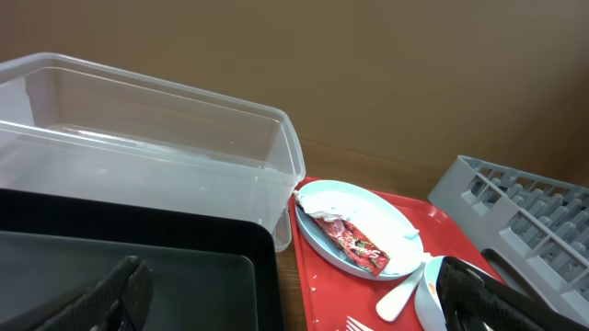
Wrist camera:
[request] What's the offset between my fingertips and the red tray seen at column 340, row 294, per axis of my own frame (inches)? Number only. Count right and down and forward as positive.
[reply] [+2, +7, +6]
